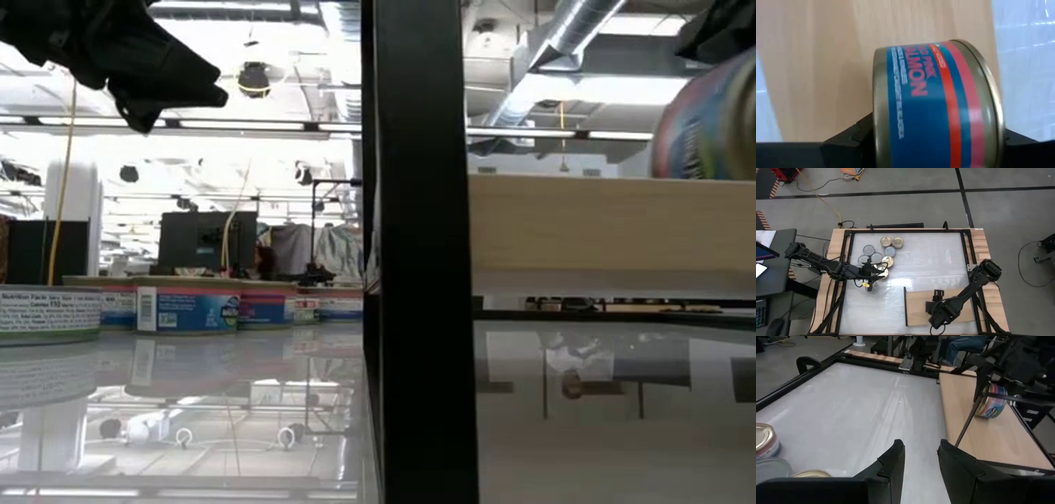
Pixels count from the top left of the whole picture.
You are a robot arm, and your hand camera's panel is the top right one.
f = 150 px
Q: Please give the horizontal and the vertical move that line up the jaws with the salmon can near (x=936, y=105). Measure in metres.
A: right by 0.000 and up by 0.029
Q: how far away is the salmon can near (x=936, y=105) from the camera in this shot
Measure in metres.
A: 0.056
